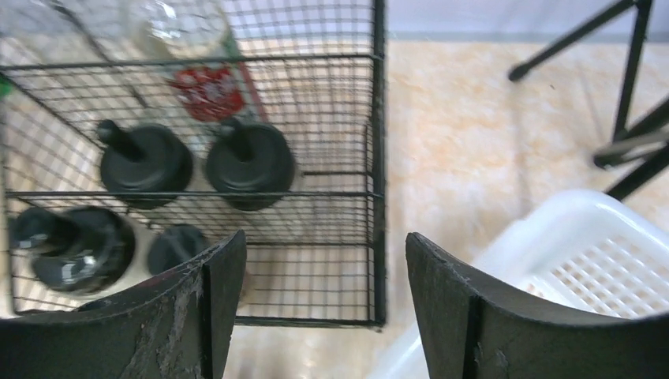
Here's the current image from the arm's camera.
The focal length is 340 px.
Turning the camera which way, left or right, would succeed in moving the basket located at (50, 102) toward the centre of the frame?
left

If this photo were flipped horizontally, which side would the basket located at (50, 102) be on, right or left?
right

If the robot was trying to centre the black cap located at (147, 158), did its aim overshoot to the left?
no

